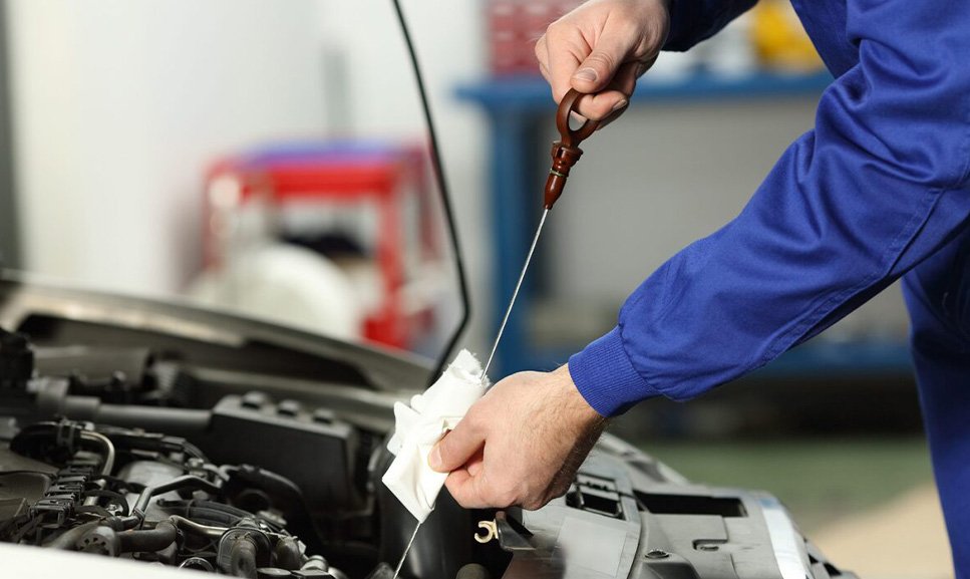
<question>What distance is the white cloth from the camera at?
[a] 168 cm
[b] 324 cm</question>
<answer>[a]</answer>
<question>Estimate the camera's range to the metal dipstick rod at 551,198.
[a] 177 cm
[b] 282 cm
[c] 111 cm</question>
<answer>[a]</answer>
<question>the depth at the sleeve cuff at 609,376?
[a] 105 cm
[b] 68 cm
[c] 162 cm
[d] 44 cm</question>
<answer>[c]</answer>
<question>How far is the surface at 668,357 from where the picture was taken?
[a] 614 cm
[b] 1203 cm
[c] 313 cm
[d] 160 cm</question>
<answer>[d]</answer>
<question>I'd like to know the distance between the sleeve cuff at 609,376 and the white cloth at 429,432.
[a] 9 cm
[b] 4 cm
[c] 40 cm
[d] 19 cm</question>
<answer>[d]</answer>
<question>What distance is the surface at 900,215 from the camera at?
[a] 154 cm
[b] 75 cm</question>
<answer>[a]</answer>
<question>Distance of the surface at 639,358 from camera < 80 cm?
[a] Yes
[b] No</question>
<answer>[b]</answer>
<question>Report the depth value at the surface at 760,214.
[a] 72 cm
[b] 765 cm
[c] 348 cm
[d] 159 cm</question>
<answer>[d]</answer>
